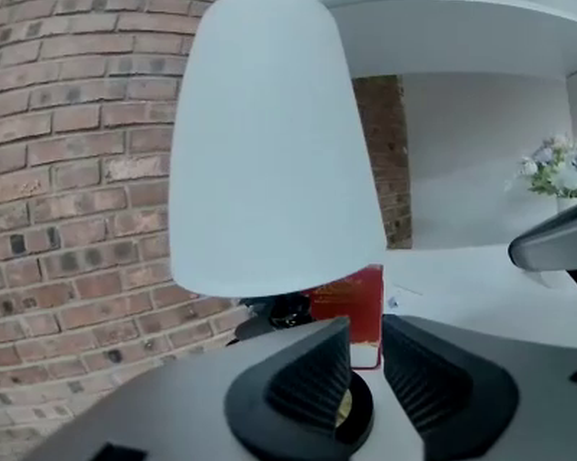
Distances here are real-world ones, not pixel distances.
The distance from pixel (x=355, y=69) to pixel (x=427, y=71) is 0.165 metres.
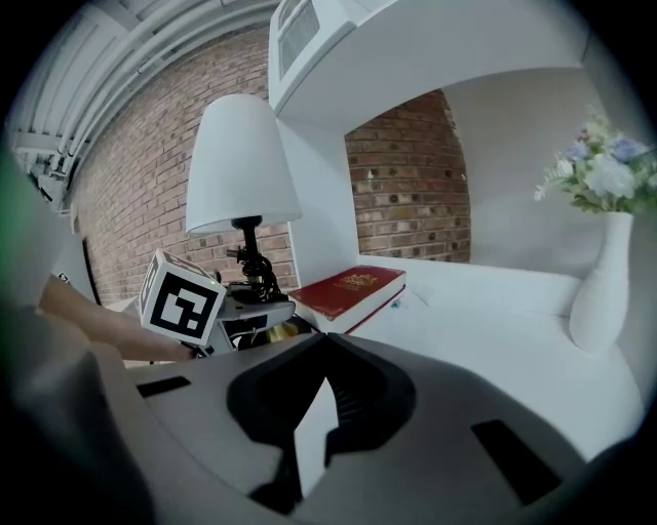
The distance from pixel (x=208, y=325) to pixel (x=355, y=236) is 0.452 metres.
